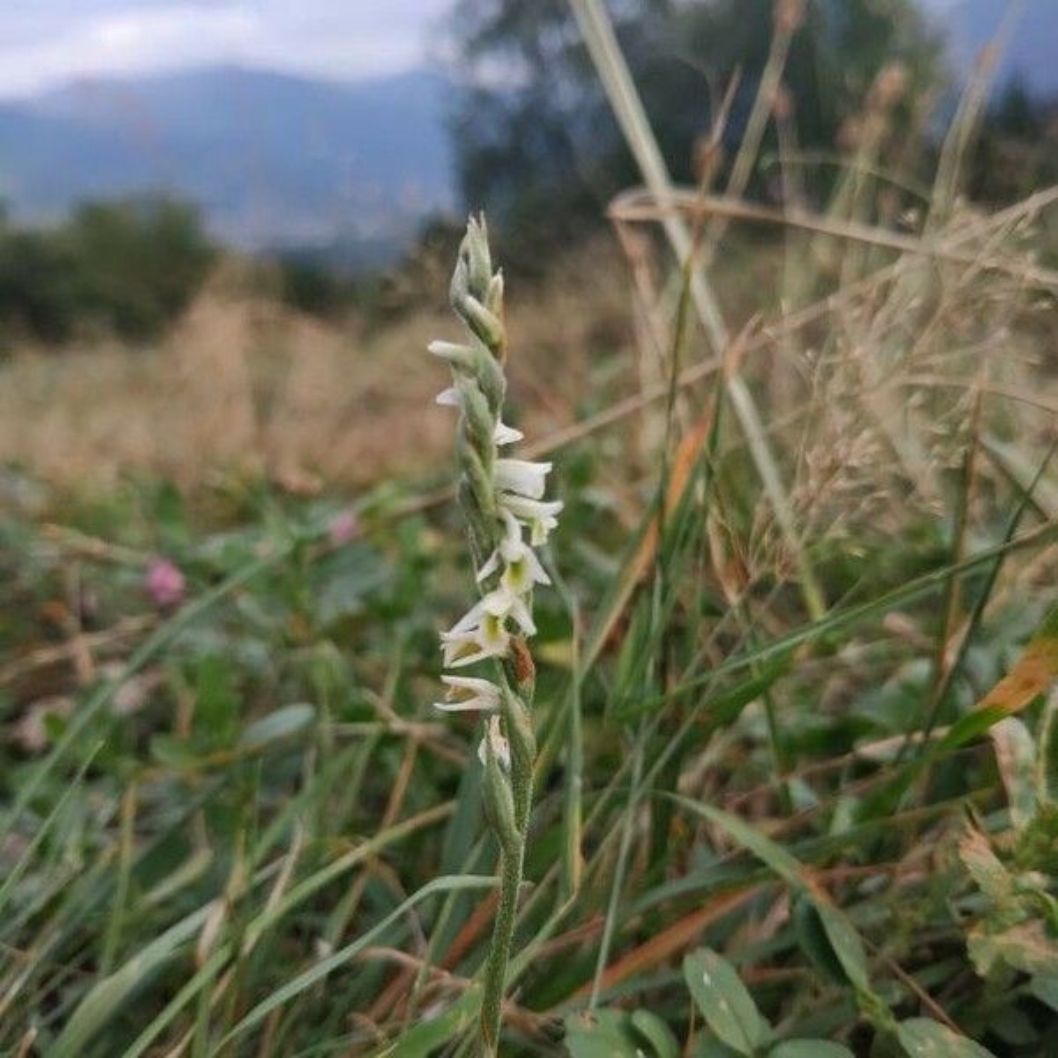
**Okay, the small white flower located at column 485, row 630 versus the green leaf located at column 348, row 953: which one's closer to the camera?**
The small white flower.

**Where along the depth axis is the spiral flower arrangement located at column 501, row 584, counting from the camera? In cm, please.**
Roughly 21.4 centimeters.

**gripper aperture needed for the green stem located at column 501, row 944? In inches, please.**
Roughly 0.1 inches.

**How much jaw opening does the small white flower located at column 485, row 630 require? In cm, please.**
Roughly 0.6 centimeters.

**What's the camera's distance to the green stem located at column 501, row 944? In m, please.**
Roughly 0.231 meters.

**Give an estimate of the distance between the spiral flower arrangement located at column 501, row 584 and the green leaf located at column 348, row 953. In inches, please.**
Roughly 3.0 inches.

